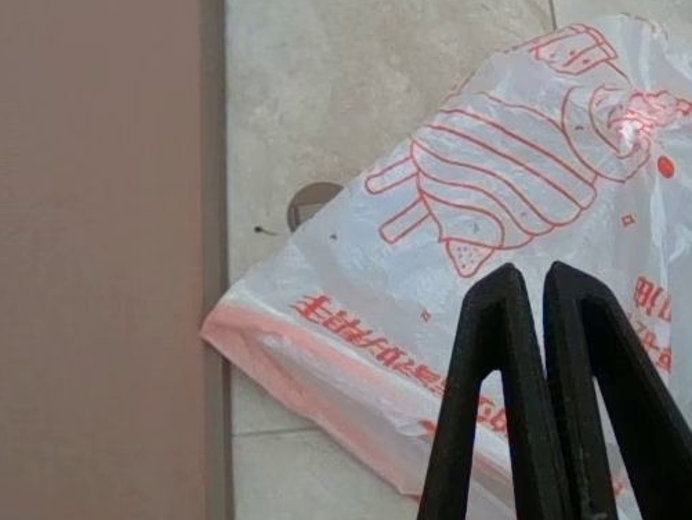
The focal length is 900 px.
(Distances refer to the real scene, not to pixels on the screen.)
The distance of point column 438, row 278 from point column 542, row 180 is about 10.7 cm.
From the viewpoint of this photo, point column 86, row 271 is 54.1 cm away.
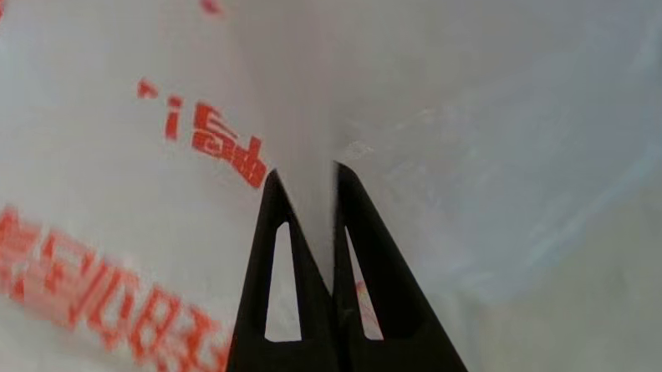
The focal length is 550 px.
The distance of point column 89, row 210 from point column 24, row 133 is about 4.1 cm.
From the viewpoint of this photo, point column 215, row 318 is 22.1 cm away.
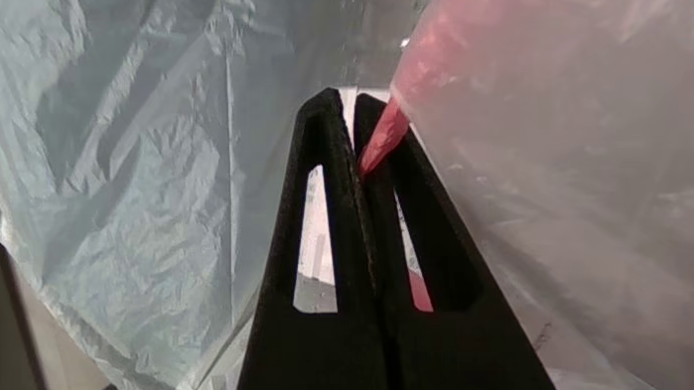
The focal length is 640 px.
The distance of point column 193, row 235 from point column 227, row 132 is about 3.9 cm.
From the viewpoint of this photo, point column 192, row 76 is 19.1 cm away.
